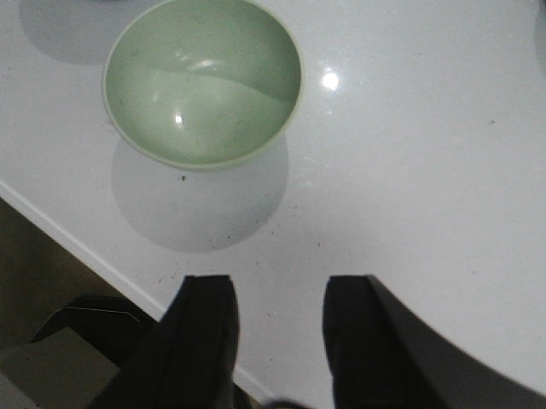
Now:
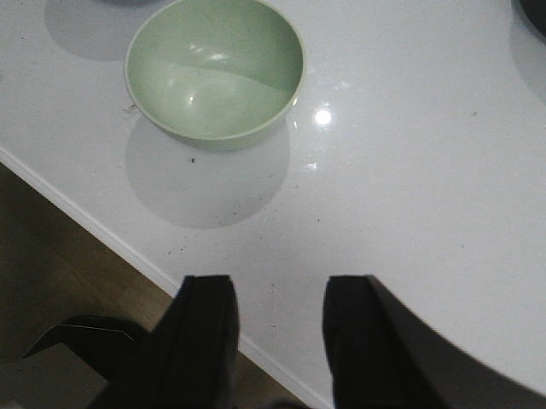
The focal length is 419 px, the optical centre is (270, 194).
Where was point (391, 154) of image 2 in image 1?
[398, 168]
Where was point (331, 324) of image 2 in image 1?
on the gripper
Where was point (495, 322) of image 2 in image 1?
[505, 354]
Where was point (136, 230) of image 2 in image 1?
[124, 256]
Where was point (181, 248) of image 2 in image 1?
[172, 276]
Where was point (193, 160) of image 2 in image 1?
[183, 178]
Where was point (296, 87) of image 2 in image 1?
[295, 99]
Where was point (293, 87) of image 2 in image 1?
[292, 98]
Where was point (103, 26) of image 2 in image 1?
[83, 24]
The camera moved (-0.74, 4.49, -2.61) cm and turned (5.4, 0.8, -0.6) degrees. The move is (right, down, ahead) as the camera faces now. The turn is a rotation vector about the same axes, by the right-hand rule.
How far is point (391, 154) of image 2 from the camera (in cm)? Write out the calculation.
Match in image 1: (398, 168)
Lens distortion: small
Corrected for the turn = (398, 168) rotated by (-5.4, -0.8, 0.6) degrees = (392, 209)
Shift in y = 209 - 154 = 55 px
Pixels from centre = 209 - 194 = 15 px
Depth = (focal length * move down - pixels from centre * move ahead) / shift = (419 * 4.49 - 15 * (-2.61)) / 55 = (1881.31 - (-39.15)) / 55 = 1920.46 / 55 = 34.9 cm
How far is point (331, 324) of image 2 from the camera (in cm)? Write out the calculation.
Match in image 1: it moves with the camera, so can't triangulate
Estimated depth ≈ 9.8 cm
